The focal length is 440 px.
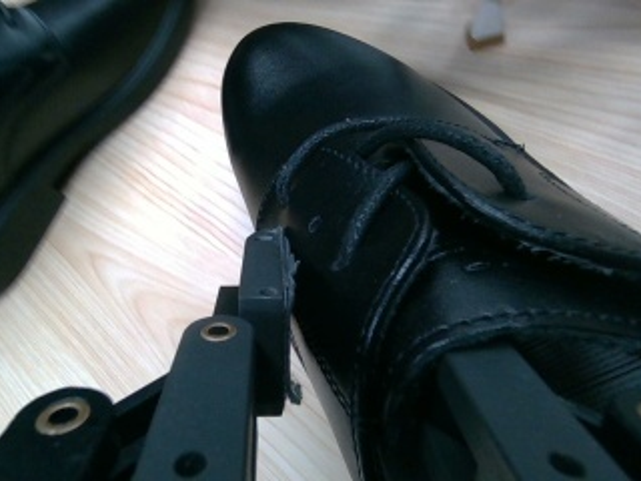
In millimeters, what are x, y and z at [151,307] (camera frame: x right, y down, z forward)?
(-87, 35, 218)

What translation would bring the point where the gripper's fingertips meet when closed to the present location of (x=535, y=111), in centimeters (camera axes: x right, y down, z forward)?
(9.4, -6.2, 8.3)

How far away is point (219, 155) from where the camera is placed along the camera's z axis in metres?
0.24

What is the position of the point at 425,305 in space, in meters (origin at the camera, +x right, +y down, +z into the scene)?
(0.018, 0.011, 0.076)

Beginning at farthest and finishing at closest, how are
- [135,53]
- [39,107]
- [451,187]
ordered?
[135,53] > [39,107] > [451,187]

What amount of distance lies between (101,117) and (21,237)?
0.09 meters

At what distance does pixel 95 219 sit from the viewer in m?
0.26

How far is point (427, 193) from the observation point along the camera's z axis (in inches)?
3.48

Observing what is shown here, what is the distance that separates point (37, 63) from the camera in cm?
22.1

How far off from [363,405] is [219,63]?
0.25 m

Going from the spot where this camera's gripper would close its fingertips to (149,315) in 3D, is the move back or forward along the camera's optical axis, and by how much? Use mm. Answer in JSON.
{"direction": "forward", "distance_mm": 104}

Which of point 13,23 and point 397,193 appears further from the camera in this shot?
point 13,23

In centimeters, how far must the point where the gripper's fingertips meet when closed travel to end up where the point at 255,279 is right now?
3.1

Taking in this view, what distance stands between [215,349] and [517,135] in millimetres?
174

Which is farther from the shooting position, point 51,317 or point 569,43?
point 51,317

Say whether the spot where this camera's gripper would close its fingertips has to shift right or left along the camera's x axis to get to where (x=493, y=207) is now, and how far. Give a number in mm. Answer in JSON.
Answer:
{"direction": "right", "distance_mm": 33}

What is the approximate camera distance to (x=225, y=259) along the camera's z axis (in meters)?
0.21

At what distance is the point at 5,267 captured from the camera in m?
0.24

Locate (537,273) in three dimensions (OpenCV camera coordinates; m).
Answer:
(0.038, 0.006, 0.079)

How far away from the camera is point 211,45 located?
11.12 inches

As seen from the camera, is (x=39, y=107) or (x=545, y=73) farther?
(x=39, y=107)

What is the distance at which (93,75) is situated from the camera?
246 millimetres

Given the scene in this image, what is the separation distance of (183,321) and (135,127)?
5.62 inches

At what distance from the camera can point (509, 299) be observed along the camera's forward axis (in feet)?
0.24

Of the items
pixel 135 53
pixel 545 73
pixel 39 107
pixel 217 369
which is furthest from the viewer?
pixel 135 53

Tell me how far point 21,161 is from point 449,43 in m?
0.24

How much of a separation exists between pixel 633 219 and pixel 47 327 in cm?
28.3
